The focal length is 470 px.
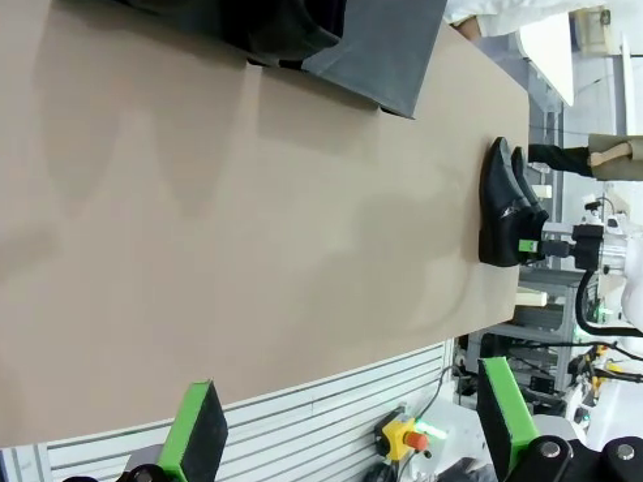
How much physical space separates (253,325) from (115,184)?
0.226 metres

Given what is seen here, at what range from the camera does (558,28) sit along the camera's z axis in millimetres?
1427

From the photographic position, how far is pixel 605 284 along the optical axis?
2.472 meters

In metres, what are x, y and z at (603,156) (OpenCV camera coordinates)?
(1.881, -0.574, 2.755)

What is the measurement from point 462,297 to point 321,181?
0.466 meters

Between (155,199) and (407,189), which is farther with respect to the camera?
(407,189)

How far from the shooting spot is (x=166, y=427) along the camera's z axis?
0.607m

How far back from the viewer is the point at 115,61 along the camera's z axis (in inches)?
15.03

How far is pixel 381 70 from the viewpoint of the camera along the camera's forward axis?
546mm

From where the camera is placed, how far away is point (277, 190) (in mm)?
540

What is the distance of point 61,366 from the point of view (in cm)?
36.8

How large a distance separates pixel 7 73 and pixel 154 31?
14.9cm

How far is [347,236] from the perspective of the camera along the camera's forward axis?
0.640 meters

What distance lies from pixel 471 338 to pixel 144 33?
302.7 centimetres

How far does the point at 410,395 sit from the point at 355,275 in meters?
0.538

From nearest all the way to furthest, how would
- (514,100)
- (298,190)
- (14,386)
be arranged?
(14,386) < (298,190) < (514,100)

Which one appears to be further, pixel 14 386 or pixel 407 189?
pixel 407 189

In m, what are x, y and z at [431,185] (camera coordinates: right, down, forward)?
(0.186, -0.095, 0.790)

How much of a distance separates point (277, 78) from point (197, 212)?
0.602 ft

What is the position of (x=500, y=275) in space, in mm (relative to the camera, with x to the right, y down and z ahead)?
(417, 80, 1053)

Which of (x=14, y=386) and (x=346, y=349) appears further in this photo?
(x=346, y=349)

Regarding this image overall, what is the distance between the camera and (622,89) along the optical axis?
133.86 inches

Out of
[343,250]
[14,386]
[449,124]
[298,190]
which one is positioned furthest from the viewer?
[449,124]
